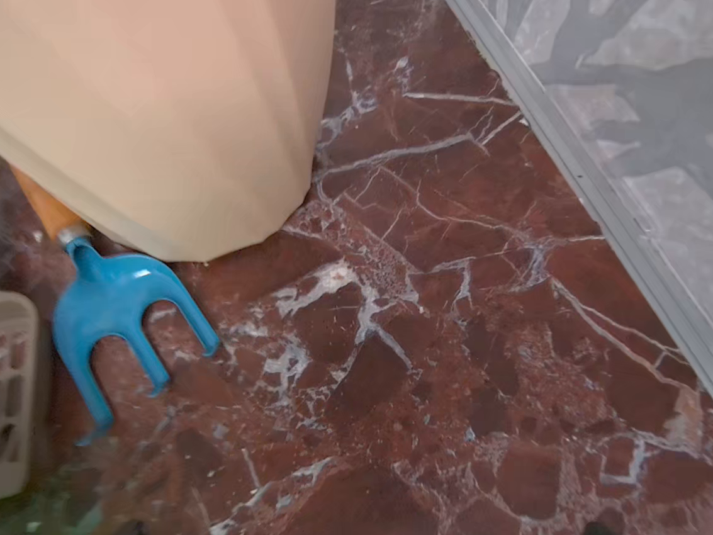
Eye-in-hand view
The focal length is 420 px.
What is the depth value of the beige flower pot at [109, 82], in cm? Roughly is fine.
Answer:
Around 13 cm.
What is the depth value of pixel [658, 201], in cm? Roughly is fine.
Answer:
Around 31 cm.
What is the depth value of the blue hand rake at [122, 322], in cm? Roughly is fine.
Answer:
Around 24 cm.
